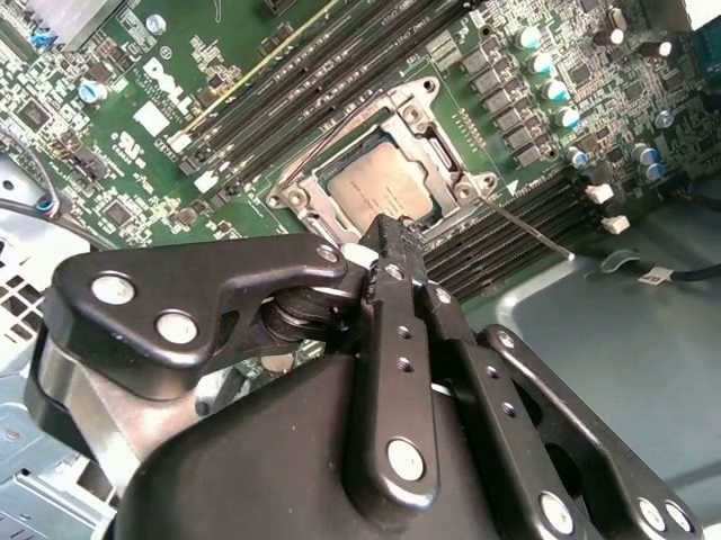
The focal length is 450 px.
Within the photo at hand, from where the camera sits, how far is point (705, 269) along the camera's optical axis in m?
0.18

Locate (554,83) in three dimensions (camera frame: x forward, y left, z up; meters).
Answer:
(0.195, -0.086, 0.081)

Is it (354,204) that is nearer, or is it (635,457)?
(635,457)

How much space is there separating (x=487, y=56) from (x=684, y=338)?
0.466 ft

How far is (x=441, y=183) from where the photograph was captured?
0.711 ft

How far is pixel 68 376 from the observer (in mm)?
70

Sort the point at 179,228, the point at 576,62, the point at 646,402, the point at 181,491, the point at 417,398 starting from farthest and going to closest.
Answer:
the point at 179,228
the point at 576,62
the point at 646,402
the point at 417,398
the point at 181,491

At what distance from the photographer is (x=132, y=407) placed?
0.07 meters

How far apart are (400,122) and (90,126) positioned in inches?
5.93

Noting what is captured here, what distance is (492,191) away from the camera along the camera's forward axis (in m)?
0.23

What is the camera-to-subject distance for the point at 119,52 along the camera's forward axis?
0.20 m

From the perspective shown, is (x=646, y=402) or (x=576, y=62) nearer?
(x=646, y=402)

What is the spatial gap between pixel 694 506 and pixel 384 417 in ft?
0.42

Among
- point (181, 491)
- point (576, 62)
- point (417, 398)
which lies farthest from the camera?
point (576, 62)

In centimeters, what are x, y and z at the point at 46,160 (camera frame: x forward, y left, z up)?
(22.5, 15.9, 5.5)

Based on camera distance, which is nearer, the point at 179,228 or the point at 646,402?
the point at 646,402

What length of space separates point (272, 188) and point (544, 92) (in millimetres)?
137

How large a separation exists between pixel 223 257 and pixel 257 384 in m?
0.22

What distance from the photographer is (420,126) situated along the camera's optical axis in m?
0.21

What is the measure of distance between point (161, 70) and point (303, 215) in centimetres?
9.3

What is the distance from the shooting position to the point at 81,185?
231 millimetres

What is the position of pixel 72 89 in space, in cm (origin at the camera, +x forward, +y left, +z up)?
(20.8, 13.5, 8.4)

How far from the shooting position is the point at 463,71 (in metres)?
0.20
